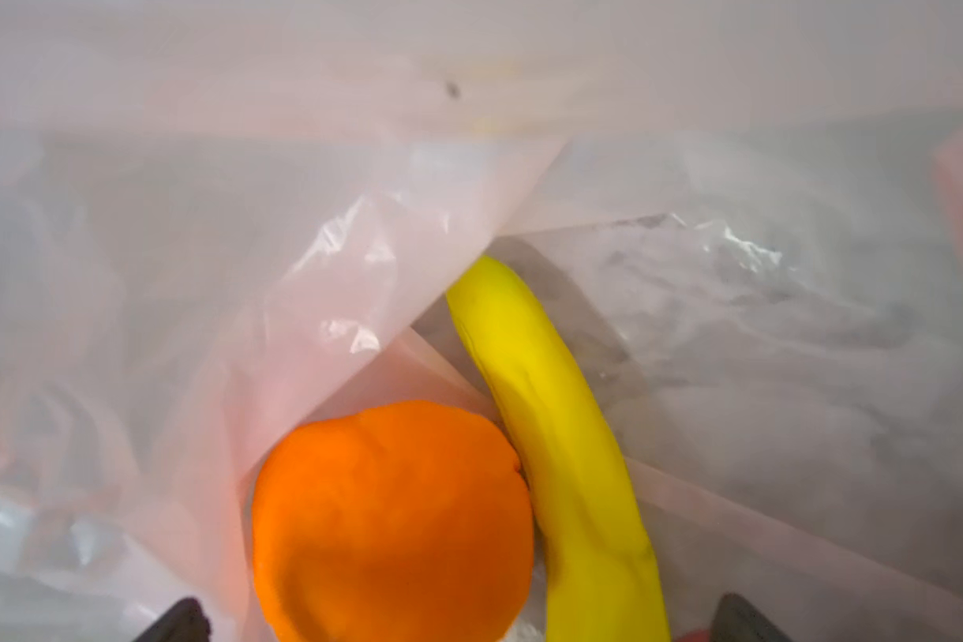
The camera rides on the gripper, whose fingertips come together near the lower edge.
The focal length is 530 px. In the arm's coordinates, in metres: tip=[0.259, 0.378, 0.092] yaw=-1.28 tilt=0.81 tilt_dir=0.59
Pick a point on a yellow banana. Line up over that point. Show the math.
Yellow banana: at (575, 493)
Where the gripper would land: (493, 593)
Error right in the image ≈ 0.019 m
Error up in the image ≈ 0.021 m
Image right, in the arm's axes = (cos(yaw), sin(yaw)) = (cos(-1.28), sin(-1.28)) = (0.287, -0.958)
Image up, in the arm's axes = (-sin(yaw), cos(yaw)) = (0.958, 0.287)
Move = error right × image right + error up × image up = 0.019 × (0.287, -0.958) + 0.021 × (0.958, 0.287) = (0.026, -0.012) m
Goal = tip + move = (0.259, 0.378) + (0.026, -0.012) = (0.285, 0.366) m
Length of the move = √(0.026² + (-0.012)²) = 0.029 m
Lined up already (within 0.02 m)? 0.029 ≥ 0.02, so no
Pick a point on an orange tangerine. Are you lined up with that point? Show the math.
Orange tangerine: at (395, 534)
Where the gripper would land: (493, 593)
Error right in the image ≈ -0.018 m
Error up in the image ≈ 0.013 m
Image right, in the arm's axes = (cos(yaw), sin(yaw)) = (cos(-1.28), sin(-1.28)) = (0.287, -0.958)
Image up, in the arm's axes = (-sin(yaw), cos(yaw)) = (0.958, 0.287)
Move = error right × image right + error up × image up = -0.018 × (0.287, -0.958) + 0.013 × (0.958, 0.287) = (0.007, 0.021) m
Goal = tip + move = (0.259, 0.378) + (0.007, 0.021) = (0.266, 0.399) m
Length of the move = √(0.007² + 0.021²) = 0.022 m
Lined up (within 0.02 m)? 0.022 ≥ 0.02, so no
